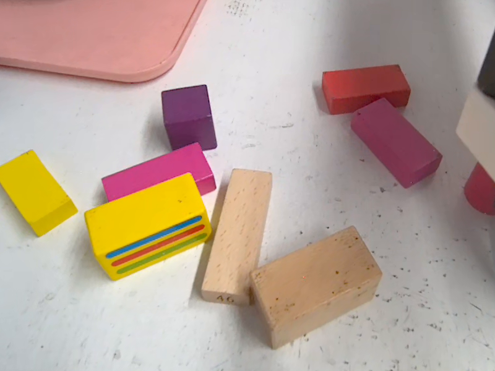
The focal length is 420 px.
Can I get the width of the purple block near column 184, row 104?
[1] 0.093 m
[2] 0.029 m
[3] 0.052 m
=> [2] 0.029 m
The purple block near column 184, row 104 — depth?
[1] 0.265 m
[2] 0.177 m
[3] 0.118 m
=> [1] 0.265 m
